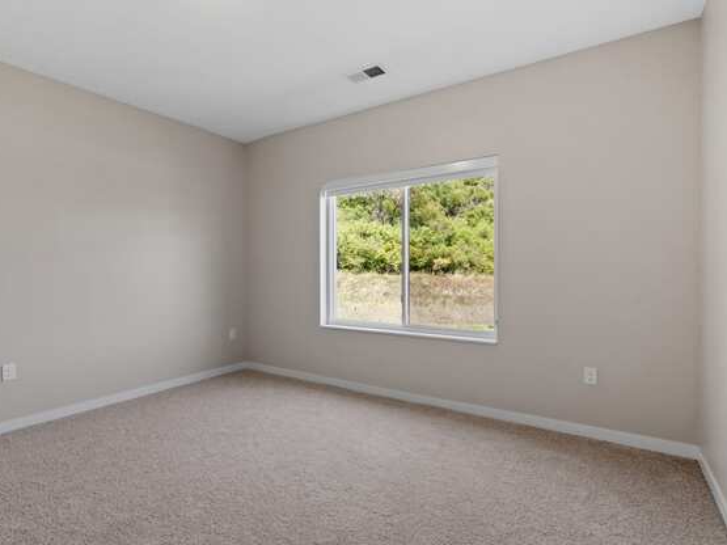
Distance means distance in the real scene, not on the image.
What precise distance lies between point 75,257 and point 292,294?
1.91 meters

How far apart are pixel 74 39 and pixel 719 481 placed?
4336mm

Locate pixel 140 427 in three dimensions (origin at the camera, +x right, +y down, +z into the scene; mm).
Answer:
(-1576, 1098, 2988)

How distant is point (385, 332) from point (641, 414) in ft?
6.28

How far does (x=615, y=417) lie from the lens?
9.04ft

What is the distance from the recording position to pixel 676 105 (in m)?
2.56

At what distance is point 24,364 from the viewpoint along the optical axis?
3.02 metres

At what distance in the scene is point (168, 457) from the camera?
2.52 metres

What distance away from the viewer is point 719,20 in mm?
2106

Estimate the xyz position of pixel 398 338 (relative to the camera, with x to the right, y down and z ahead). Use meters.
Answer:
(0.30, 0.57, 3.70)

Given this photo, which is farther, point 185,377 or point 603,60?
point 185,377

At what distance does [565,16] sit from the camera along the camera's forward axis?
250 centimetres

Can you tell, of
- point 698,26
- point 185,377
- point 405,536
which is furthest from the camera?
point 185,377

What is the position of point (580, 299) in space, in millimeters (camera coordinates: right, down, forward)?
(1440, 178, 2860)

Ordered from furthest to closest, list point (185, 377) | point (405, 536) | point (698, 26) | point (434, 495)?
point (185, 377) > point (698, 26) > point (434, 495) > point (405, 536)

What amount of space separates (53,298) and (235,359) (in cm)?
192

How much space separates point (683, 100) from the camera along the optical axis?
255cm

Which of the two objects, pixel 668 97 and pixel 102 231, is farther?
pixel 102 231

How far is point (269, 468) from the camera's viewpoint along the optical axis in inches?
94.9

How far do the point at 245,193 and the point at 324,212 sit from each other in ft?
3.66

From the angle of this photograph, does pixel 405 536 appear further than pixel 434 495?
No

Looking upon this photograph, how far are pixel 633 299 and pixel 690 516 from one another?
120cm

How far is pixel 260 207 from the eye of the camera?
467cm
